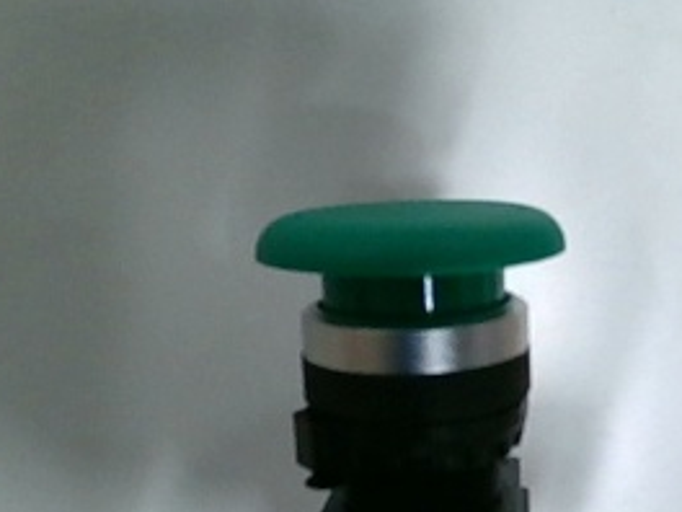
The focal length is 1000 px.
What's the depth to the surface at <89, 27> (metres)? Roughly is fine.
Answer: 0.19
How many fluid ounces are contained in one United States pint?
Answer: 16 US fluid ounces
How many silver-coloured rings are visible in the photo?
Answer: There is one silver-coloured ring visible.
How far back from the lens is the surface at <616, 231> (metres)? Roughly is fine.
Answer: 0.19
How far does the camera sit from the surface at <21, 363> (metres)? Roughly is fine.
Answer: 0.19
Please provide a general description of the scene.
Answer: A green push button with a broad, mushroom-shaped cap is seen from the side. Beneath the cap are a metallic collar and a black lower body. The background is a plain, pale grey and white surface with soft shadows.
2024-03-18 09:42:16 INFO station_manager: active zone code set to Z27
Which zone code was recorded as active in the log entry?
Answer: Zone code Z27
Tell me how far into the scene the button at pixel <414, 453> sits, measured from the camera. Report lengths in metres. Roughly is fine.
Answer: 0.12
